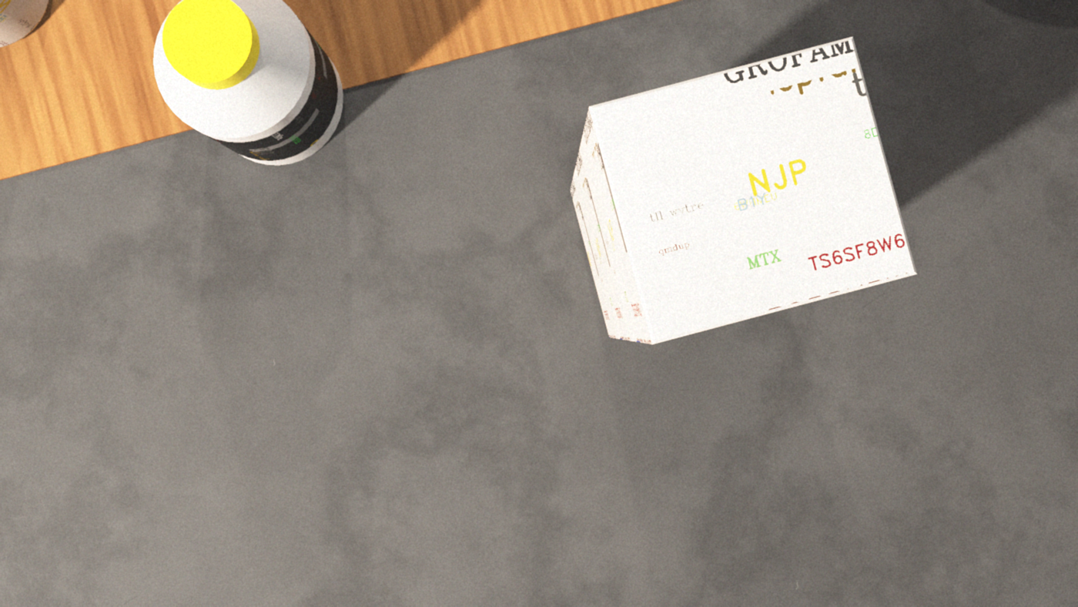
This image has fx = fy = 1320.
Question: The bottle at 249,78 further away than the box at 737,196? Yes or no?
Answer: Yes

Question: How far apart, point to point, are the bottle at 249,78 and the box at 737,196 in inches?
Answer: 7.7 inches

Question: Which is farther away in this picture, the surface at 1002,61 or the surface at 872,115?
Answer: The surface at 1002,61

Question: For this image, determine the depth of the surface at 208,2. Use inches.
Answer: 17.3 inches

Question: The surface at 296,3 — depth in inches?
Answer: 21.9 inches

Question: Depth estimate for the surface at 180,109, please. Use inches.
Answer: 18.5 inches

